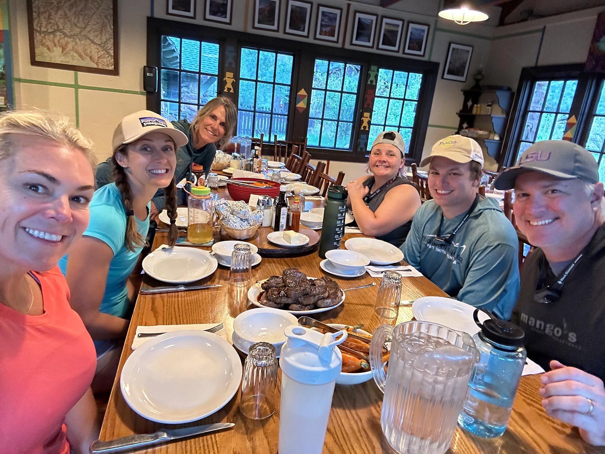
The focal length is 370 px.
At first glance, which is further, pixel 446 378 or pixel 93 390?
pixel 93 390

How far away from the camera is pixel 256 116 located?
5.63 metres

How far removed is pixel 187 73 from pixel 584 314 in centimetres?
534

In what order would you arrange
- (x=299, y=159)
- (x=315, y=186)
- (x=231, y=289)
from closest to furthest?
(x=231, y=289) → (x=315, y=186) → (x=299, y=159)

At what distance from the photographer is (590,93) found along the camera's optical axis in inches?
176

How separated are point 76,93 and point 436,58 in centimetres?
528

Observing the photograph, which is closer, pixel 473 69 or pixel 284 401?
pixel 284 401

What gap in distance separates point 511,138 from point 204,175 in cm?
479

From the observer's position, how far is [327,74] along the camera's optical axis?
564 centimetres

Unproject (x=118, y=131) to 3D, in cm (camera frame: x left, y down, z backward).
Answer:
(76, -39, -152)

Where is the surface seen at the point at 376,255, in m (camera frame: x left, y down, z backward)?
(-0.36, 0.14, -1.78)

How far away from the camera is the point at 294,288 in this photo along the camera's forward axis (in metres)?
1.15

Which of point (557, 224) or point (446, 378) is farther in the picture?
point (557, 224)

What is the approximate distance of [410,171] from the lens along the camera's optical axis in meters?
6.32

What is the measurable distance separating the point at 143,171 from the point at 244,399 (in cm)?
105

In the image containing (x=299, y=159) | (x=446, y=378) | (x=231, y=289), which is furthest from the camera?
(x=299, y=159)

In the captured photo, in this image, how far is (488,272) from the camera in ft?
5.02

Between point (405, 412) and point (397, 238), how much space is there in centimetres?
173

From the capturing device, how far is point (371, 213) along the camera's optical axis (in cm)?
225

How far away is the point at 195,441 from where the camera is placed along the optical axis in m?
0.70

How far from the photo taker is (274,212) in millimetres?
2023

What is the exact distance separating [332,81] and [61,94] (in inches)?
148

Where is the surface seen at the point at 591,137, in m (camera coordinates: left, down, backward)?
(-3.57, -1.11, -4.56)
